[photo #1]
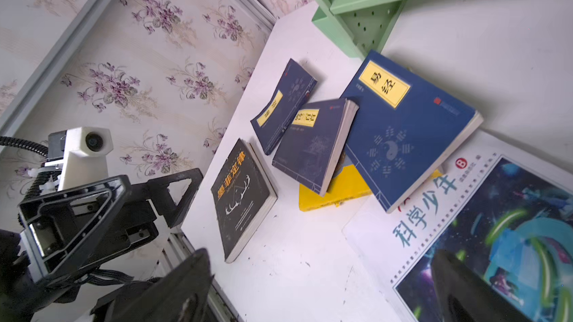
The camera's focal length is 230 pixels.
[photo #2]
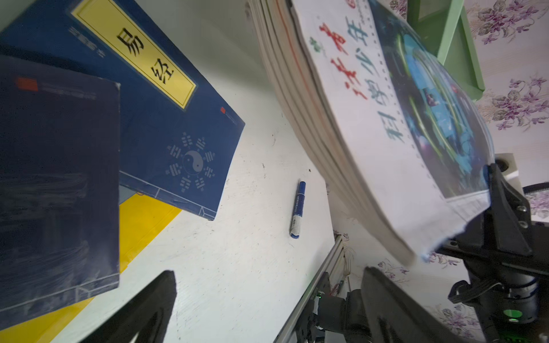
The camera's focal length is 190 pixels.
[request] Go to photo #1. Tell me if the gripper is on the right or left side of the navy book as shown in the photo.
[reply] Left.
